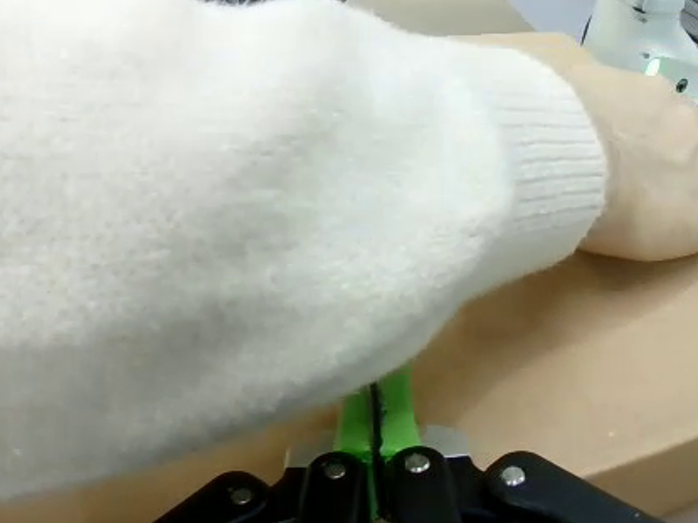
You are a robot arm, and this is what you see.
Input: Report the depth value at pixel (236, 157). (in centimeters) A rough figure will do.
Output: The depth is 9 centimeters.
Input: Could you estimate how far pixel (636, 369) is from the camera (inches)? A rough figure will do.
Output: Roughly 7 inches from the viewpoint.
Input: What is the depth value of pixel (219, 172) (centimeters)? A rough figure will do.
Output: Around 9 centimeters.
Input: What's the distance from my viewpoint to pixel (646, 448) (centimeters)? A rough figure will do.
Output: Maybe 15 centimeters.
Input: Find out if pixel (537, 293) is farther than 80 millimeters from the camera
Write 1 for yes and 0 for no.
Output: 1
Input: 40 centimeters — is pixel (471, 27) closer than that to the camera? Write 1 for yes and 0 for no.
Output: 0
